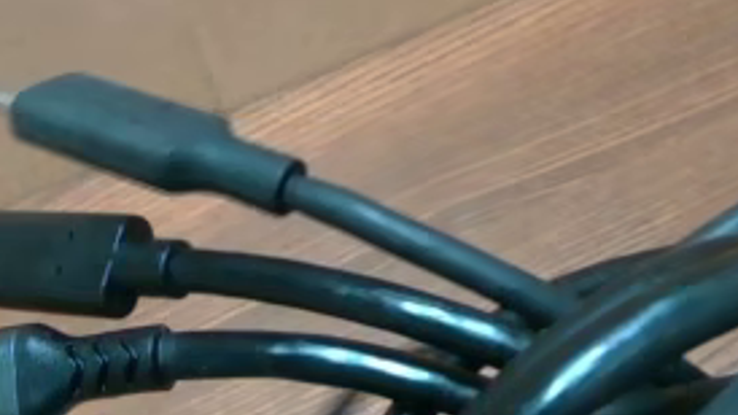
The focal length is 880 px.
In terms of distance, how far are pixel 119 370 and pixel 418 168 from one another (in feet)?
1.47

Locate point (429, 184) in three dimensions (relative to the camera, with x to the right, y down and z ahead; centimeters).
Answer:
(3.5, -1.3, 51.7)

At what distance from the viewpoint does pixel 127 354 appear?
85 millimetres

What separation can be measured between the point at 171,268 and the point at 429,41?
21.14 inches

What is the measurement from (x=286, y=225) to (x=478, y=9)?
223 mm

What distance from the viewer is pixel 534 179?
50.8cm

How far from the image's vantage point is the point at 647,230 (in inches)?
18.51

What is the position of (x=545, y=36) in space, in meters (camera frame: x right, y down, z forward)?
(0.117, -0.113, 0.591)

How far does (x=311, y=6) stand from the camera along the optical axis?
22.27 inches

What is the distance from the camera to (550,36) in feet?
1.94

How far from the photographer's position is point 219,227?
518 millimetres

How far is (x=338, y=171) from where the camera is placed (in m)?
0.54

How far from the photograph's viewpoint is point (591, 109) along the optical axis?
539 millimetres

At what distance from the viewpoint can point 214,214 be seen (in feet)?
1.72

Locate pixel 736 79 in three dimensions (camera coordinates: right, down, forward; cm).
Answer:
(22.2, -7.7, 53.8)
